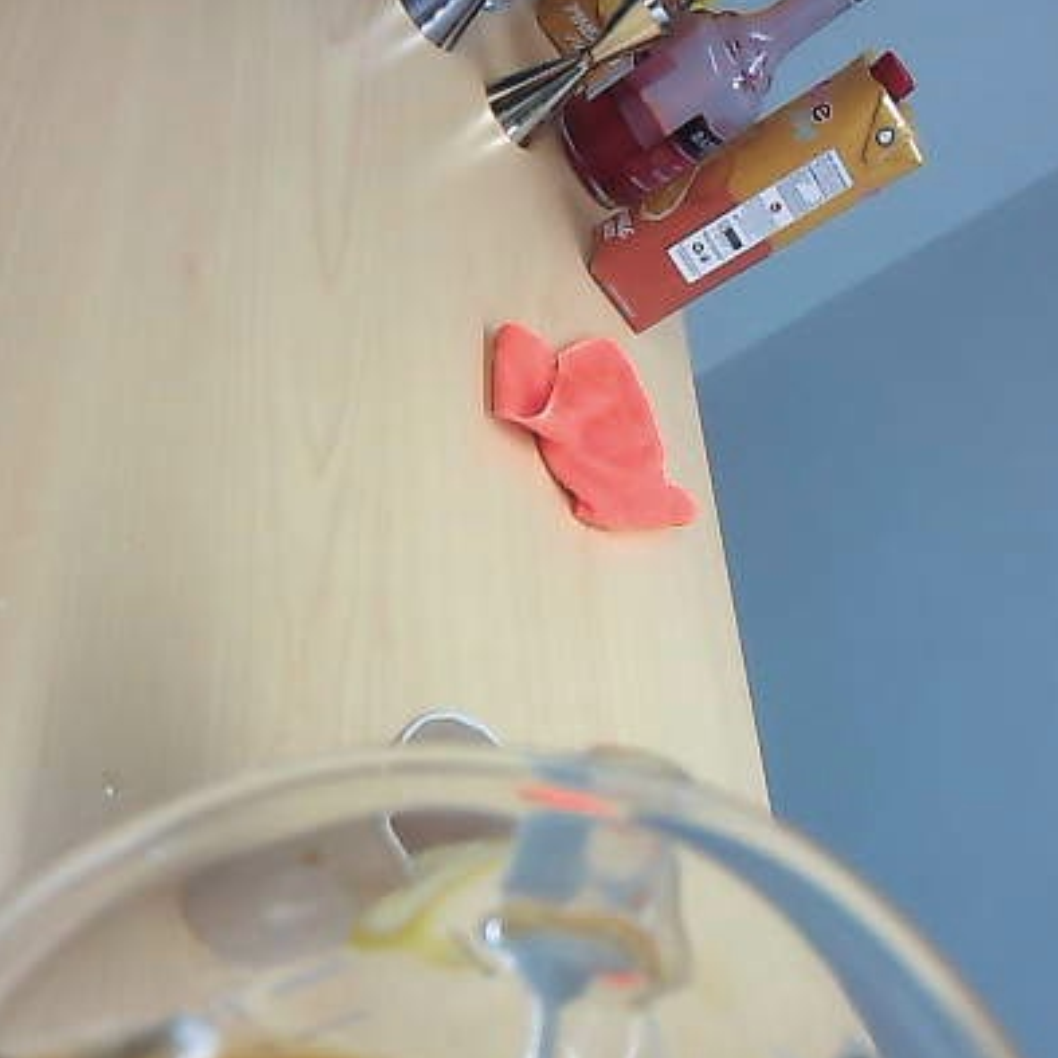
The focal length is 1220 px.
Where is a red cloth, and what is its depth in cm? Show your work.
Location: (578, 398)
Edge pixels: (539, 336), (624, 527)
Size in the image = √((624 - 539)² + (527 - 336)²) = 209 px
True size ≈ 12.4 cm
Depth = focal length × true size / size in the image = 1220 × 12.4 / 209 = 72.4 cm
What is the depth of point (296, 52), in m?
0.650
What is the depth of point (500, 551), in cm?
61.9
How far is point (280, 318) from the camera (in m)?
0.541
